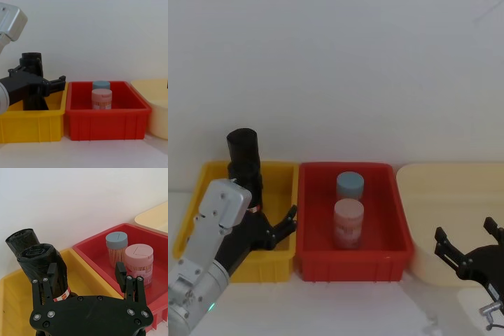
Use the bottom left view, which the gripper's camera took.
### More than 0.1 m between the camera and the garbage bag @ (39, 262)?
yep

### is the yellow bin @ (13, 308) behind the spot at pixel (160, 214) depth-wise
nope

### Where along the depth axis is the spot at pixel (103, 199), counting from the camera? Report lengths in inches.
14.1

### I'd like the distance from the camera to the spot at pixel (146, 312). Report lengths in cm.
10.3

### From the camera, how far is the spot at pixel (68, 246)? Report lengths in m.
0.359

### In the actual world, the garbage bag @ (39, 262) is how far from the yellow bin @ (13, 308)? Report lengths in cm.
18.4

